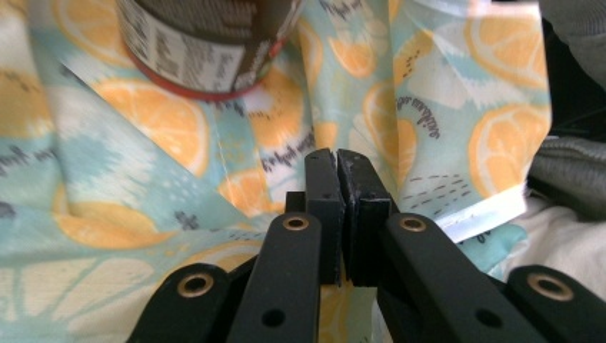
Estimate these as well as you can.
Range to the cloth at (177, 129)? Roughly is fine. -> Around 5 in
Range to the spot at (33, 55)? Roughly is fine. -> Around 4 in
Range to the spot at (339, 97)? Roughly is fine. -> Around 6 in
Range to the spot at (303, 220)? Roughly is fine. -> Around 3 in
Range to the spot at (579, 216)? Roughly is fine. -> Around 9 in
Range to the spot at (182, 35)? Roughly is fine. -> Around 4 in
